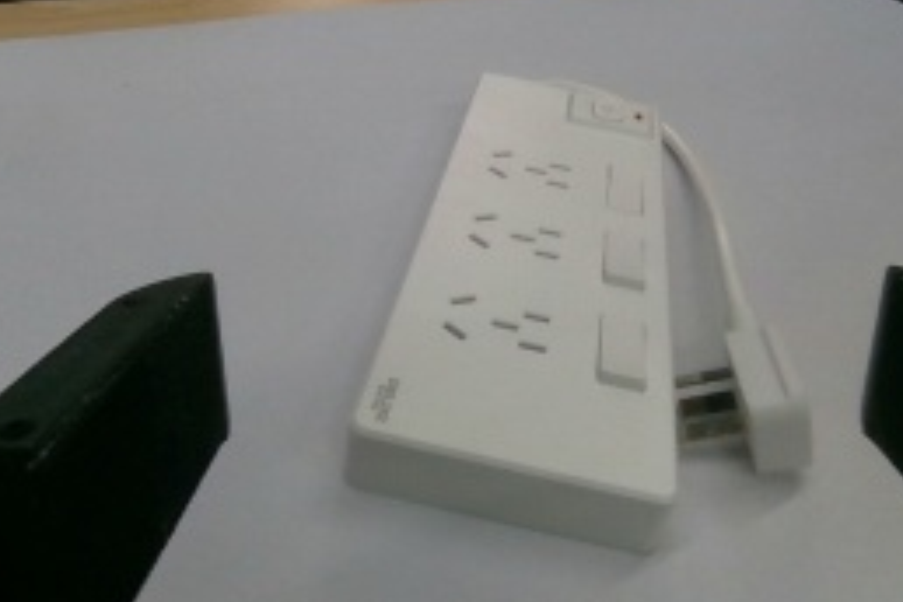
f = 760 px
Does a push to the right in the image carry the plug located at column 768, row 390 away from or toward the power strip located at column 516, row 418? away from
Looking from the camera, on which side of the plug located at column 768, row 390 would you find the power strip located at column 516, row 418, right or left? left
